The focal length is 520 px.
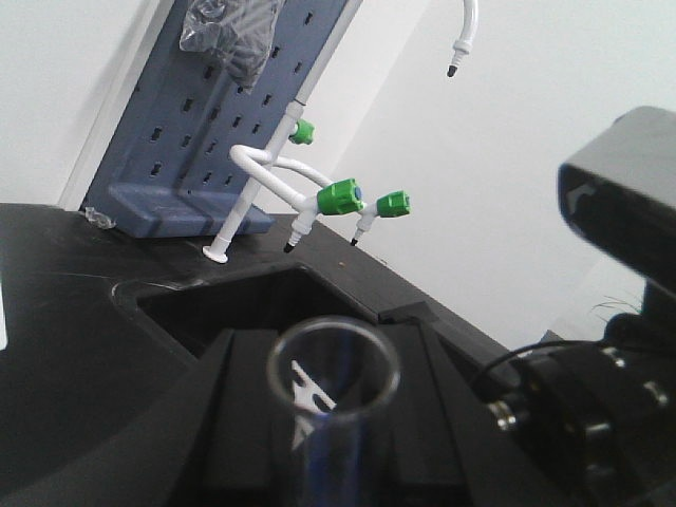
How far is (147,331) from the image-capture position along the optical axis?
0.565 m

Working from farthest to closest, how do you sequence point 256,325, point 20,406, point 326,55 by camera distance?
point 256,325 > point 326,55 > point 20,406

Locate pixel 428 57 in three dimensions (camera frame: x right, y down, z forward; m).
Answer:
(0.272, -0.474, 1.401)

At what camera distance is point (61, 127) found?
0.653 m

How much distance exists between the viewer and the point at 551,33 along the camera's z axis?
129.0 centimetres

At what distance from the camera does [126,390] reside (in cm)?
46.6

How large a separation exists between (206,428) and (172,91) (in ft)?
2.347

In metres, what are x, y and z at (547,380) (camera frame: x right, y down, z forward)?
(0.087, 0.059, 0.207)

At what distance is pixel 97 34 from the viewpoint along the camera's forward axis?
2.039 ft

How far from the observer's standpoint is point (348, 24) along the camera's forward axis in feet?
2.507

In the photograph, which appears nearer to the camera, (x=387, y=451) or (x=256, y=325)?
(x=387, y=451)

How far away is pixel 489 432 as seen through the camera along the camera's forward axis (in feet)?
0.278

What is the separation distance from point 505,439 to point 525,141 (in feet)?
4.487

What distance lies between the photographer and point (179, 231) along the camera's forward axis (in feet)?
2.566

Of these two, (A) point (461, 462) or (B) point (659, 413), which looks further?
(B) point (659, 413)

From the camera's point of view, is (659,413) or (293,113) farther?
(293,113)

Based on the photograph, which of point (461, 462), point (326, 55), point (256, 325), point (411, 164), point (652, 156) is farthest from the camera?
point (411, 164)

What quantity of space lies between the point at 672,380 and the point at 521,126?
1236 millimetres

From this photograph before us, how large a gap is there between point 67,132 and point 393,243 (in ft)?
3.228

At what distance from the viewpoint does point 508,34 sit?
132.5 cm

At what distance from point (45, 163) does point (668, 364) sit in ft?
2.261

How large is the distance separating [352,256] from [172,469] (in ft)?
4.196

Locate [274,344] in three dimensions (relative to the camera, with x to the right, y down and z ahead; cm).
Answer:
(-1.1, 2.3, 10.5)
